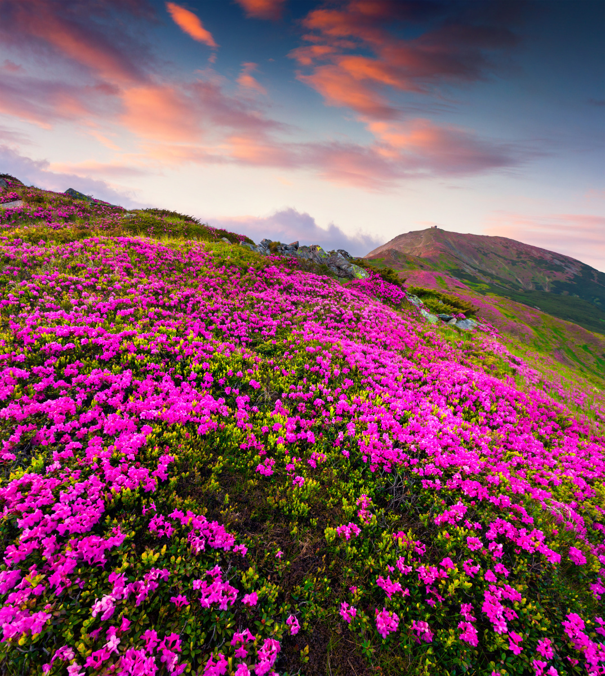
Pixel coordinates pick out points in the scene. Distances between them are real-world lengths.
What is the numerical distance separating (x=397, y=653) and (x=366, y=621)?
54 cm

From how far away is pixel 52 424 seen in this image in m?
5.95

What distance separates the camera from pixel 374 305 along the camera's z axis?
21016 millimetres

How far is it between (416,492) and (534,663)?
2793mm

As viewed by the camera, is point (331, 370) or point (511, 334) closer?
point (331, 370)

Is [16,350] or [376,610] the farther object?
[16,350]

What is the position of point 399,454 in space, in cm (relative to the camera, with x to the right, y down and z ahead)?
(262, 315, 709)

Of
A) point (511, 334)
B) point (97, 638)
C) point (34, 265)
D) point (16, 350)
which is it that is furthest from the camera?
point (511, 334)

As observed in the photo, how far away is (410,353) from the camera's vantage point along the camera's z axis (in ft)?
48.4

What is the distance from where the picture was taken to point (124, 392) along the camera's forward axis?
7102 millimetres

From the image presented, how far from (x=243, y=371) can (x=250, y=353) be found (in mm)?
1169

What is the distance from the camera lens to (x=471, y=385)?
12227 millimetres

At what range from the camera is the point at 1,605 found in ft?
10.8

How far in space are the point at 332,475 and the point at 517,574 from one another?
3.93 metres

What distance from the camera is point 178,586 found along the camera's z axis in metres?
3.82

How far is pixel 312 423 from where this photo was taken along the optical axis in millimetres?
7727

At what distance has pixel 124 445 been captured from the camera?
17.6ft

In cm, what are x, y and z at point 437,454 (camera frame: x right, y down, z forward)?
(370, 321, 723)

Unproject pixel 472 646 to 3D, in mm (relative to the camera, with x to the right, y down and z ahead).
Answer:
(2644, 4785, 4086)

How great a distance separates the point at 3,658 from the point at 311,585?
3785 mm

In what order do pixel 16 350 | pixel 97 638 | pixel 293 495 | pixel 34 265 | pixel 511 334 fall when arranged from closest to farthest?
pixel 97 638, pixel 293 495, pixel 16 350, pixel 34 265, pixel 511 334

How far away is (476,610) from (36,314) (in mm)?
14181
